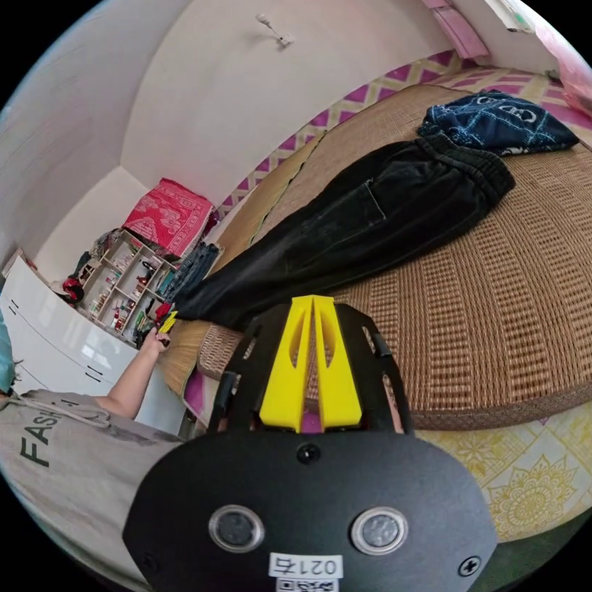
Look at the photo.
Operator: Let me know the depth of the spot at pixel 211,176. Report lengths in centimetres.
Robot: 255.3cm
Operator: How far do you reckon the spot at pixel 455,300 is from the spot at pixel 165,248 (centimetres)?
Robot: 334.7cm
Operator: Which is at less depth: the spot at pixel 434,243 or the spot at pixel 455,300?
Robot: The spot at pixel 455,300
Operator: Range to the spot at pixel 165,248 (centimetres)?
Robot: 267.0cm
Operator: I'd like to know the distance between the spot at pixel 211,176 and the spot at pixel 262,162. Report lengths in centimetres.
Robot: 91.9cm
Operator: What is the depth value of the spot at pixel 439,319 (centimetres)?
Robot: 22.8cm
